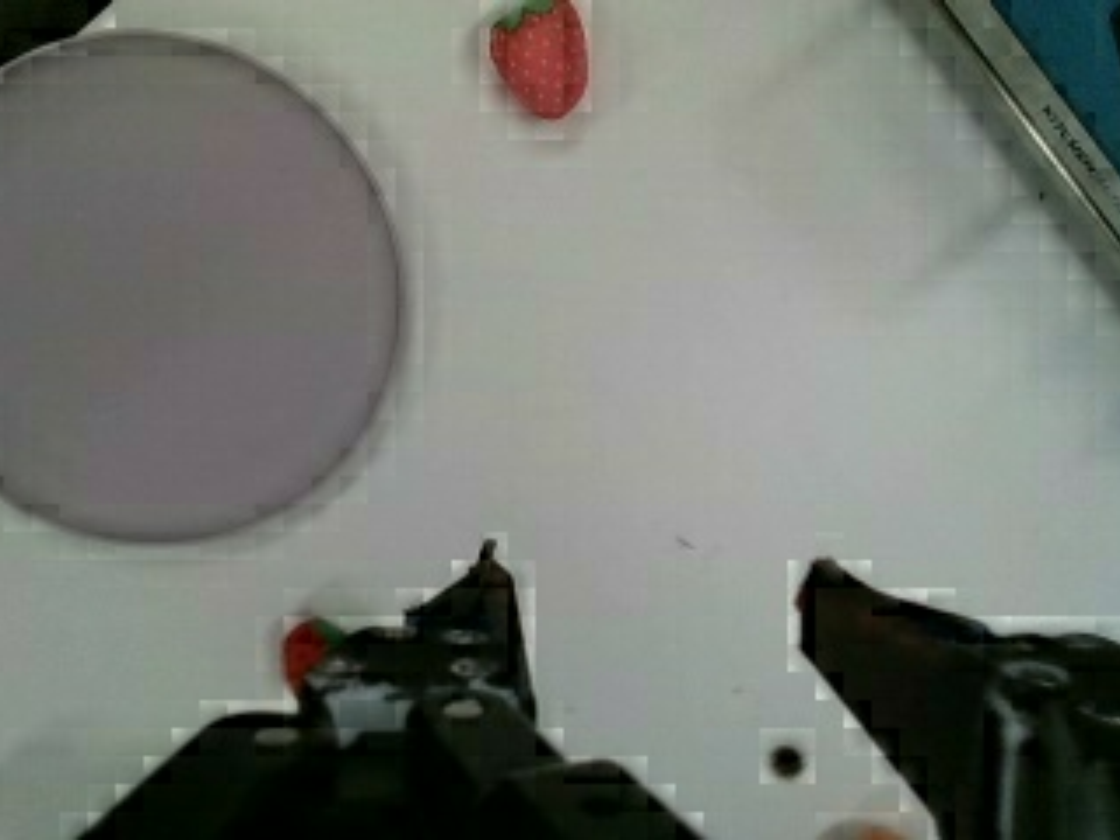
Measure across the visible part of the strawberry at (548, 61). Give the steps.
Actual span ≈ 4.5 cm
Endpoints: (491, 61), (586, 61)
Span in the image = 586 − 491 = 95 px
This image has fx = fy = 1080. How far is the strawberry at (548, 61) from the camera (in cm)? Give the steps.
Distance = focal length × actual span / span in the image = 1080 × 4.5 / 95 = 51.2 cm
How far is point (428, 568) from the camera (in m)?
0.524
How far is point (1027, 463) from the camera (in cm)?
53.5
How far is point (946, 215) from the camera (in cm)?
53.9
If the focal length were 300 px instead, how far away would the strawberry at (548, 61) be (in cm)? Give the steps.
Distance = focal length × actual span / span in the image = 300 × 4.5 / 95 = 14.2 cm
